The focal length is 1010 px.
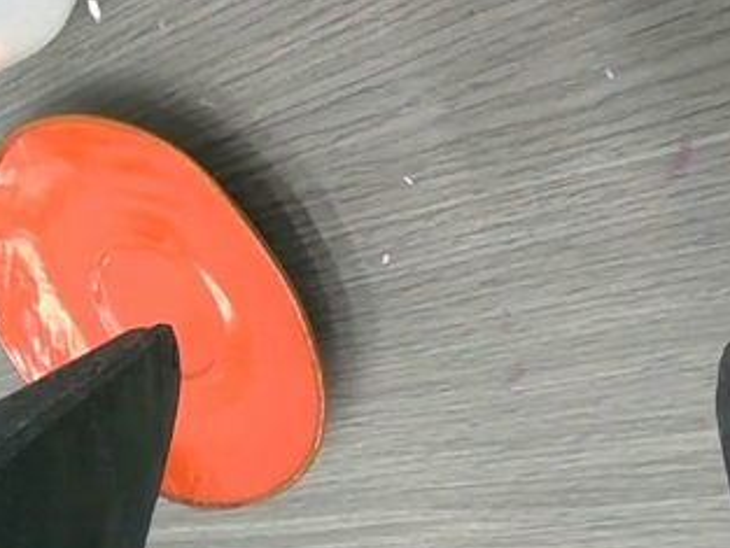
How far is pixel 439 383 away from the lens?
10.32 inches

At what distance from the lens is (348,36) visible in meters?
0.227

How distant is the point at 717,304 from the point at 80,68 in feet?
0.570

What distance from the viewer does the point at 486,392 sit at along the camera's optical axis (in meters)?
0.255

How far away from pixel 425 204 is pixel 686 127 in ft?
0.216

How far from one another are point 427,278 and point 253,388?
5.9cm

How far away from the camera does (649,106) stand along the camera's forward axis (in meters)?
0.198

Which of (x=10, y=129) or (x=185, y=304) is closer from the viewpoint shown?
(x=185, y=304)

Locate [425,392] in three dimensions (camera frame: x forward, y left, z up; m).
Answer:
(0.266, -0.016, -0.031)

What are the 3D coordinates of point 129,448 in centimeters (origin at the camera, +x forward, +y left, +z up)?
(13.5, 3.0, -2.3)

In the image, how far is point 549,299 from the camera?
233mm

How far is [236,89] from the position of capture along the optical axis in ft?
0.820

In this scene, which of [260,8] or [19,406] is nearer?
[19,406]

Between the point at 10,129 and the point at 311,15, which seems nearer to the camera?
the point at 311,15

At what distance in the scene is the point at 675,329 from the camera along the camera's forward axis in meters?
0.220

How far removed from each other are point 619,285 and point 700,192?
3.0cm

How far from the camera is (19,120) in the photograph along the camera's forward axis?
29.5 centimetres

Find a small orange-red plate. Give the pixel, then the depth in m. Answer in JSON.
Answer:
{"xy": [143, 299], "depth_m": 0.277}
